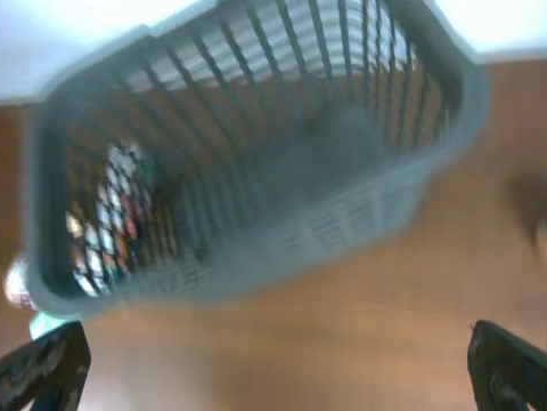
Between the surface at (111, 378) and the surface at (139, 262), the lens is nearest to the surface at (139, 262).
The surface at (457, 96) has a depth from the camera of twenty-nine centimetres.
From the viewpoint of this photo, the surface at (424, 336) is forty-eight centimetres away.
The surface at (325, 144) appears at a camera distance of sixty centimetres.
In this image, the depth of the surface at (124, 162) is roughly fifty-four centimetres.
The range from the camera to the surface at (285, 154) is sixty-one centimetres.
